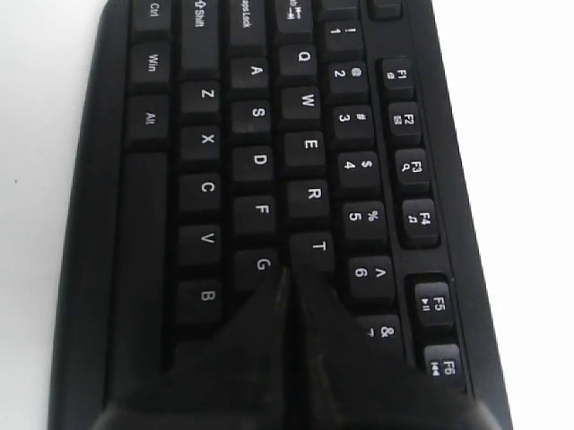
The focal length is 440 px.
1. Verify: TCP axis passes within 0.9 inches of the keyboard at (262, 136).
No.
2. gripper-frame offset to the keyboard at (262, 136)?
0.4 inches to the left, 1.5 inches up and 2.4 inches forward.
